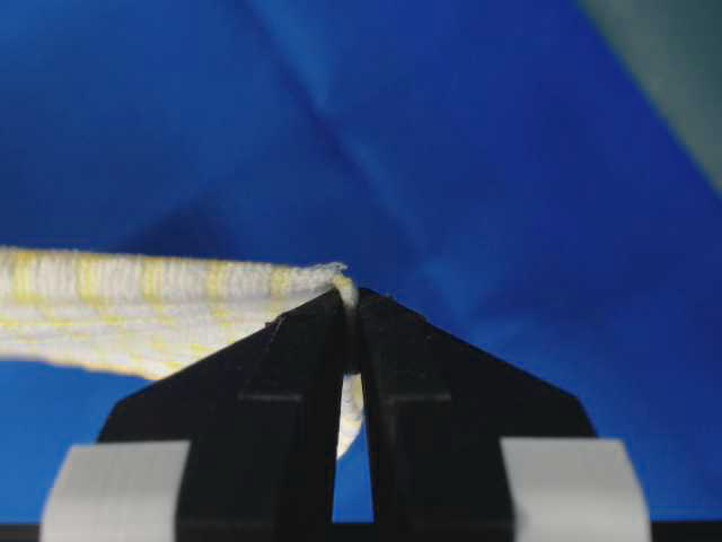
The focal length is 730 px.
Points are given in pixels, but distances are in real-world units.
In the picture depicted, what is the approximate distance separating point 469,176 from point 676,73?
0.101 metres

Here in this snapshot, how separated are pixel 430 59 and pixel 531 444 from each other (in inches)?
11.08

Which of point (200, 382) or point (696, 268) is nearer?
point (200, 382)

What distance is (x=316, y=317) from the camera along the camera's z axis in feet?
0.416

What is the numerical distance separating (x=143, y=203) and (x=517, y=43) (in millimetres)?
183

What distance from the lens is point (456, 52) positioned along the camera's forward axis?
0.334 m

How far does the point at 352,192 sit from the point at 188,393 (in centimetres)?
23.7

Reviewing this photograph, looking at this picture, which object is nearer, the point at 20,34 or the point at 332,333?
the point at 332,333

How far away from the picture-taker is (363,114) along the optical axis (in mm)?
329

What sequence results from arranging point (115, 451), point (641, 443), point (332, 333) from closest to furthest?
1. point (115, 451)
2. point (332, 333)
3. point (641, 443)

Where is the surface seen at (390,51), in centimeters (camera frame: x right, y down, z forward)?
(1.6, -10.6, 33.7)

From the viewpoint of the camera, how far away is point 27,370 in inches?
12.16

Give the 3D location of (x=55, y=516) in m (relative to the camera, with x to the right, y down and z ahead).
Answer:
(-0.029, 0.023, 0.071)

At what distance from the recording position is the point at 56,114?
34.4cm

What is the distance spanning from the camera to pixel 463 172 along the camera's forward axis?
0.318m

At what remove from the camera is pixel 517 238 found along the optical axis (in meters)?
0.308

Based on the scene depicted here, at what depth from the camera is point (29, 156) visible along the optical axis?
13.39 inches

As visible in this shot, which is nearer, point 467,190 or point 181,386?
point 181,386

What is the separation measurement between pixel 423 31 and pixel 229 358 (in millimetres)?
271

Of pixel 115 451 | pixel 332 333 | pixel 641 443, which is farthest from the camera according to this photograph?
pixel 641 443

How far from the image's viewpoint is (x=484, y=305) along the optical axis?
11.87 inches

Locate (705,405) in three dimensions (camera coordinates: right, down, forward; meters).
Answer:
(0.134, 0.048, 0.282)

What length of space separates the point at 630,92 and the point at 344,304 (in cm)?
23.5
